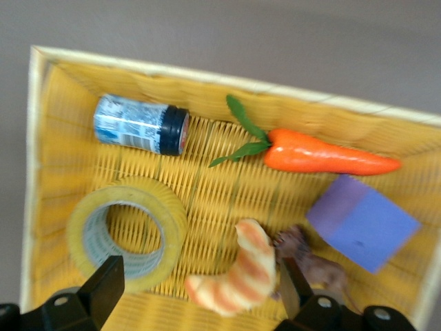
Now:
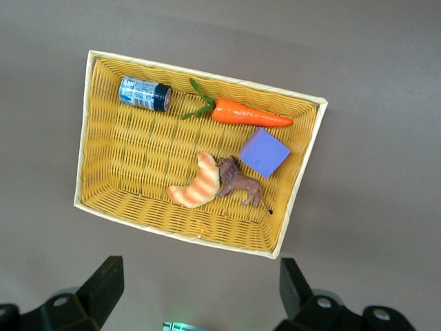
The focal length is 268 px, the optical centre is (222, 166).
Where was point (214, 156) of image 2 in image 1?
[263, 224]
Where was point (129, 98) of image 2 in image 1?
[115, 135]
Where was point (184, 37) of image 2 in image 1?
[209, 26]
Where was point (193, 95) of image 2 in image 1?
[226, 124]
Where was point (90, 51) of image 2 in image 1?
[35, 48]
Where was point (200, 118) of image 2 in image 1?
[238, 163]
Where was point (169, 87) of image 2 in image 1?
[186, 113]
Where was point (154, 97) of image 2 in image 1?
[160, 132]
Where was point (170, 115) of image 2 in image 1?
[187, 158]
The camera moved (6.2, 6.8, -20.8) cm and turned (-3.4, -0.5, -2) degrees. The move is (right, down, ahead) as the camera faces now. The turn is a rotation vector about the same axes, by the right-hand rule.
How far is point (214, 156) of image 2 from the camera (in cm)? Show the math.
Match in image 1: (263, 224)
Lens distortion: small
Corrected for the turn = (263, 224) rotated by (3.4, 0.5, 2) degrees = (263, 209)
Disparity in y = 209 − 156 = 53 px
Pixels from centre = 209 − 166 = 43 px
Depth = (focal length × move down − pixels from centre × move ahead) / disparity = (268 × 6.8 − 43 × (-20.8)) / 53 = (1822.4 − (-894.4)) / 53 = 2716.8 / 53 = 51.3 cm
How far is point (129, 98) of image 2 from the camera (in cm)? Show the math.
Match in image 1: (115, 135)
Lens distortion: small
Corrected for the turn = (115, 135) rotated by (3.4, 0.5, 2) degrees = (118, 115)
Disparity in y = 115 − 98 = 17 px
Pixels from centre = 115 − 166 = -51 px
Depth = (focal length × move down − pixels from centre × move ahead) / disparity = (268 × 6.8 − (-51) × (-20.8)) / 17 = (1822.4 − 1060.8) / 17 = 761.6 / 17 = 44.8 cm
